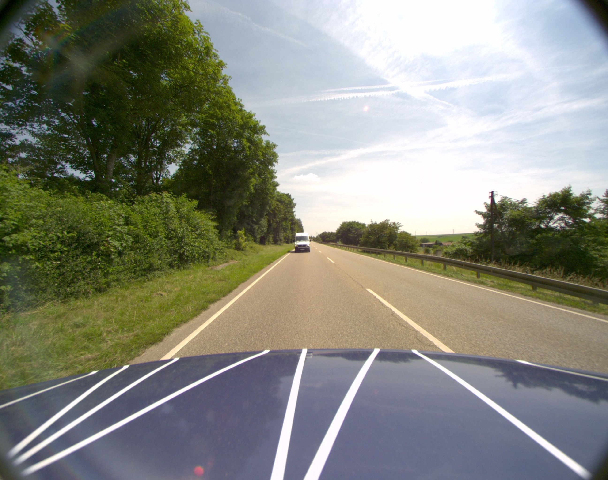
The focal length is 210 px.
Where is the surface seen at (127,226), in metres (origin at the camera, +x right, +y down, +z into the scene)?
(-6.03, -0.52, 7.24)

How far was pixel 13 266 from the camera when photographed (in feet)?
14.2

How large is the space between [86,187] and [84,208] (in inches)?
230

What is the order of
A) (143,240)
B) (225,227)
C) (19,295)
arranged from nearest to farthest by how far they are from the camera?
(19,295) < (143,240) < (225,227)

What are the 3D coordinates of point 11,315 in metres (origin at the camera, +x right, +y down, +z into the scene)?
(-5.94, 1.48, 4.33)

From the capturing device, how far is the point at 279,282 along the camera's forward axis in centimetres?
858

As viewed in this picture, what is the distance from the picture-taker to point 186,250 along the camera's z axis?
10077 millimetres

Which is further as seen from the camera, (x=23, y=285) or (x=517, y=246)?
(x=517, y=246)

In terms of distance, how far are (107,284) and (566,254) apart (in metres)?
35.0

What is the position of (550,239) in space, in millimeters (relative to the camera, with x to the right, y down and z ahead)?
(26364, -355, 22929)

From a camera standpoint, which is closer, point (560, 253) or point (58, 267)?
point (58, 267)

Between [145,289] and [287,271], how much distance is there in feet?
20.2

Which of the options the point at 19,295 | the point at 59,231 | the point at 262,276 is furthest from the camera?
the point at 262,276

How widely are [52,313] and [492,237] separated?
34066mm

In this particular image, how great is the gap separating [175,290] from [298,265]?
7944mm

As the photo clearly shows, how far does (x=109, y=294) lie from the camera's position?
6.29 meters

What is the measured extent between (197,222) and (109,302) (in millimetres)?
6478

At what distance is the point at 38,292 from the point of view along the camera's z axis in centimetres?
476

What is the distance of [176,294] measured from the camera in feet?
22.1

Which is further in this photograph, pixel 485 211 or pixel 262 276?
pixel 485 211

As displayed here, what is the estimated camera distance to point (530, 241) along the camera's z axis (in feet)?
75.0

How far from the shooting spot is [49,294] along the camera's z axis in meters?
4.97

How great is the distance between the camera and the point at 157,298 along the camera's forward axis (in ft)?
20.2
